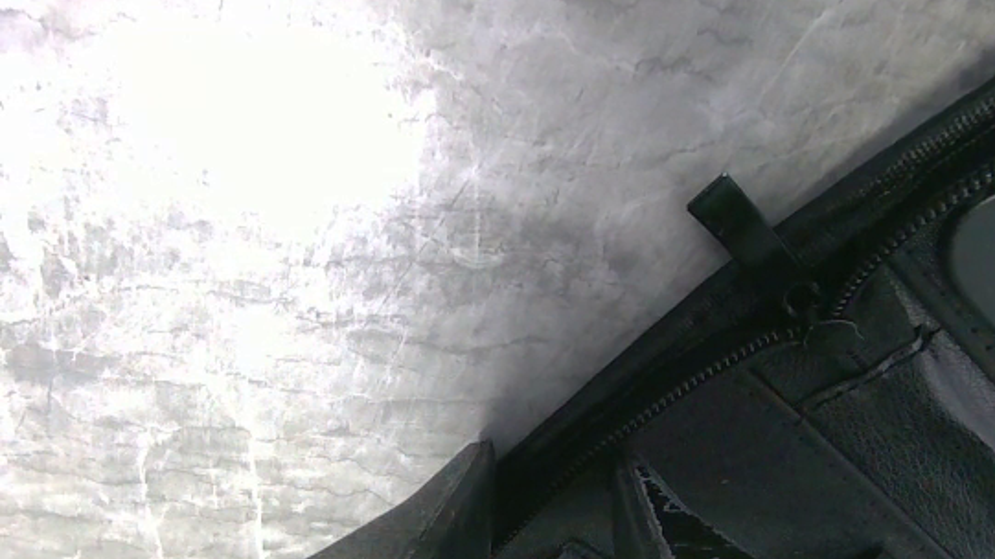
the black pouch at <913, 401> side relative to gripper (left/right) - Right.
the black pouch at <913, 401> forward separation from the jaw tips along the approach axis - 1 cm.
